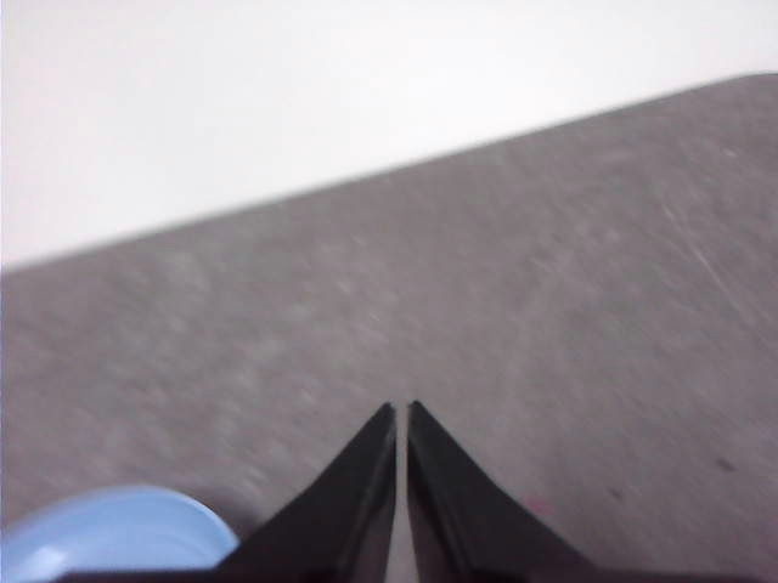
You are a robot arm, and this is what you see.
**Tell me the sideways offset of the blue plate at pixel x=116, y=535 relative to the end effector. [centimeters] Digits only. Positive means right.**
-15.2

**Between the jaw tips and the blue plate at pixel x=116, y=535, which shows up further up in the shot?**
the jaw tips

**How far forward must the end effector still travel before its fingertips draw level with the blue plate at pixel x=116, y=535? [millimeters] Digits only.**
123

